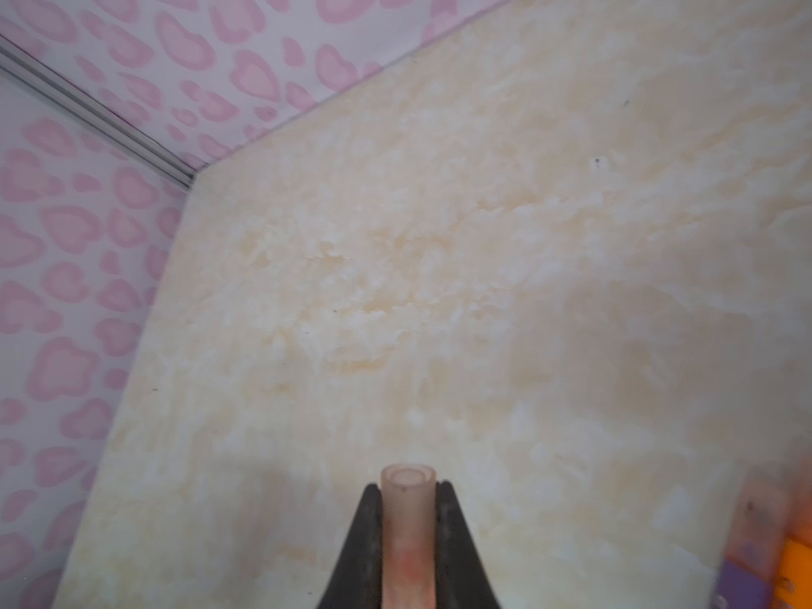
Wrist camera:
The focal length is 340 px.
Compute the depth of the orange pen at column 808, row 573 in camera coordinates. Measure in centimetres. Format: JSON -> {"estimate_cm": 13.7}
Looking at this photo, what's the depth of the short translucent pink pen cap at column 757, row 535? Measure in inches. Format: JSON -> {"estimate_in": 5.8}
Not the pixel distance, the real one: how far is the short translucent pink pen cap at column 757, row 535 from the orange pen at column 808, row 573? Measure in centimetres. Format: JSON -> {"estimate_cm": 1.6}
